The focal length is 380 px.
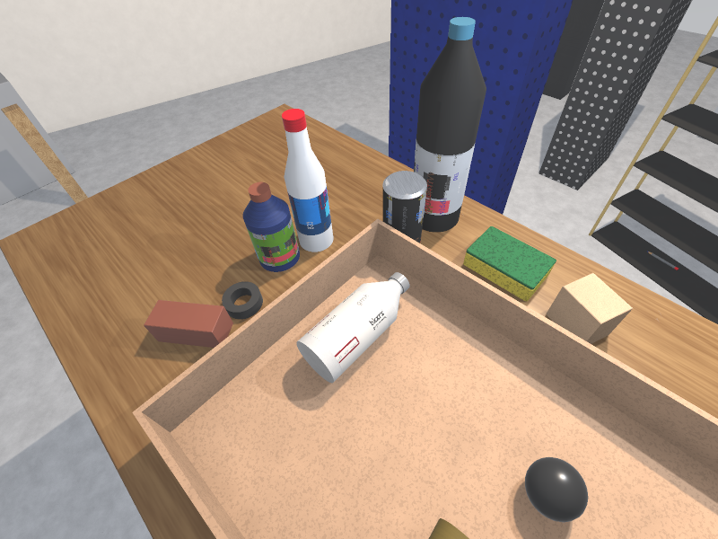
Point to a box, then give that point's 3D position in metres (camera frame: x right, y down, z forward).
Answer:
(188, 323), at (-0.230, 0.073, 0.512)

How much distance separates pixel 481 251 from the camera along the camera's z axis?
0.59 m

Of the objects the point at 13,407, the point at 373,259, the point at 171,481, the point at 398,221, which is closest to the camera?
the point at 171,481

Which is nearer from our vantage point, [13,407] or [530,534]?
[530,534]

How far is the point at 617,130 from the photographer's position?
198.0cm

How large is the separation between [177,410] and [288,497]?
16.6cm

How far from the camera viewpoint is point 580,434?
17.37 inches

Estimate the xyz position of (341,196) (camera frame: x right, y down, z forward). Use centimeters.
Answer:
(-3.4, -14.3, 74.0)

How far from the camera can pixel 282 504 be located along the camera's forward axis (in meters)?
0.41

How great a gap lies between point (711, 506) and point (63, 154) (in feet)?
9.90

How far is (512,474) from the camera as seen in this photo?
418 millimetres

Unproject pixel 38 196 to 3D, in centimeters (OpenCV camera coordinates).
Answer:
(-190.1, -43.3, 224.7)

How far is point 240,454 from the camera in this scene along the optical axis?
444mm

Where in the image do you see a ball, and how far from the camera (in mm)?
(556, 490), 360 mm

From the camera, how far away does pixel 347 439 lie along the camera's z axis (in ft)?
1.47

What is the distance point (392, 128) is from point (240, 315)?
1.49m

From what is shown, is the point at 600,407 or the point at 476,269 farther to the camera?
the point at 476,269

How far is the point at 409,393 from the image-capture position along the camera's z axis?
481 mm

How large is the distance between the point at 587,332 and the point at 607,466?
15.3cm

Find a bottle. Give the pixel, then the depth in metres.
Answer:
(306, 185), 0.542 metres
